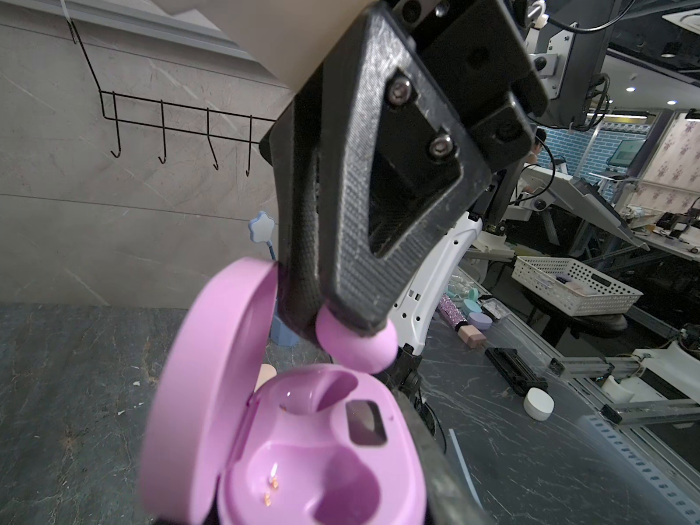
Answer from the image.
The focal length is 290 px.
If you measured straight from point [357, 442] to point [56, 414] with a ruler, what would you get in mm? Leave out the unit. 522
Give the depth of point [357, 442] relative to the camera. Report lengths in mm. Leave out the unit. 65
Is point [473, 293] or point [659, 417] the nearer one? point [659, 417]
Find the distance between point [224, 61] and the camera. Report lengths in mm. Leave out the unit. 483
